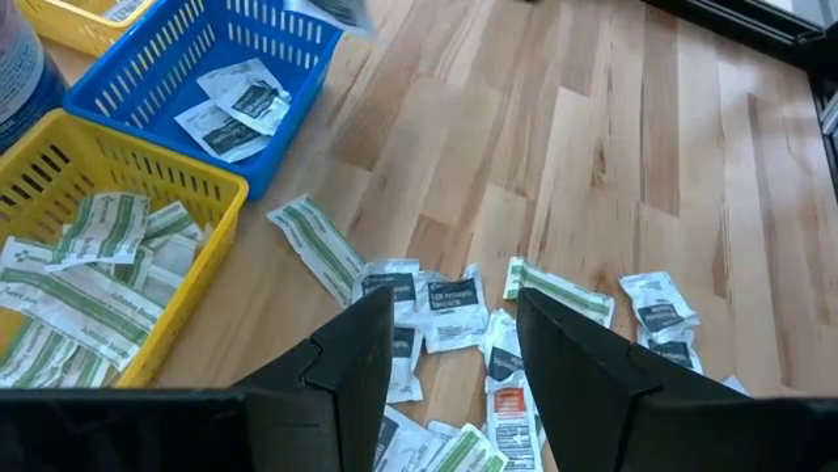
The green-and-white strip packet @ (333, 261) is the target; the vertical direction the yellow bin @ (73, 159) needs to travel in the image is down.
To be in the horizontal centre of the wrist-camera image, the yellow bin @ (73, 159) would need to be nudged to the right.
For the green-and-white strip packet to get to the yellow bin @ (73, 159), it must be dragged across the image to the left.
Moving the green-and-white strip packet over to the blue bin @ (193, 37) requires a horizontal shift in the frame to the left.
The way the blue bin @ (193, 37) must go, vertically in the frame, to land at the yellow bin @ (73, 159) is down.
